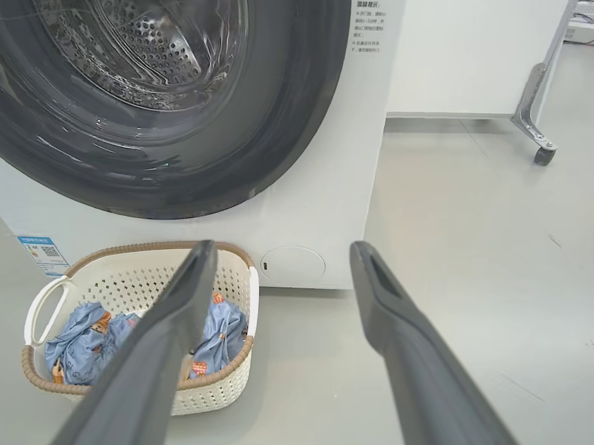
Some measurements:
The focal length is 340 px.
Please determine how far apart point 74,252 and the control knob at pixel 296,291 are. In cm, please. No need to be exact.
I can't tell, because I don't see any control knob.

Point 436,141 and the basket at pixel 139,283: distance? In cm, please. No need to be exact.
91 centimeters

What is the Euclidean distance between point 515,140 and point 83,368? In cm, please. No need to be exact.
121 centimeters

If I'm looking through this camera, how far away is point 5,310? In cm, please. No need to be exact.
56 centimeters

